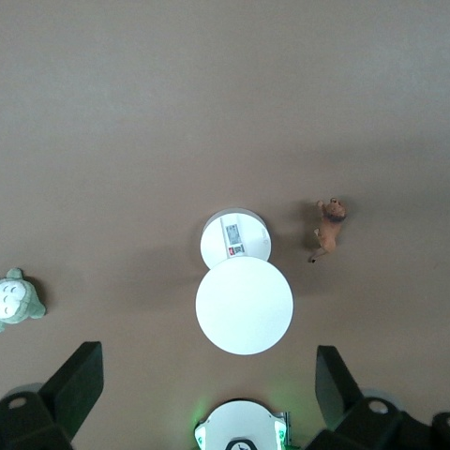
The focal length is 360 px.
[request] In camera terms, does the TCP go up or down to point at the brown plush near [333, 211]? Answer in a sentence.
[reply] In the camera picture, the vertical way to aim at the brown plush near [333, 211] is up.
[request] Is the brown plush near [333, 211] still farther away than 0.82 meters along the line the tool tip is pointing? Return a boolean.
[reply] false
[request] The gripper must shift which way to line up with the brown plush near [333, 211], left or right? Answer in a sentence.
[reply] Horizontally, the brown plush near [333, 211] is offset from the gripper to the right.
